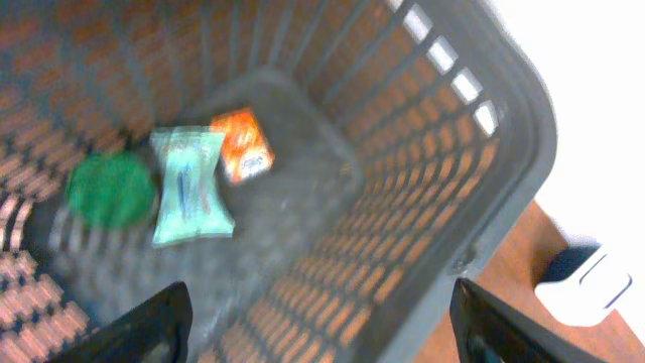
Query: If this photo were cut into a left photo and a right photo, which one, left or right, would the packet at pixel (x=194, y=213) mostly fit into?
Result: left
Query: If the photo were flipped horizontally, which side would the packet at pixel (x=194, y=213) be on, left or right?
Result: right
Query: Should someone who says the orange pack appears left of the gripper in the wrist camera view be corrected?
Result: no
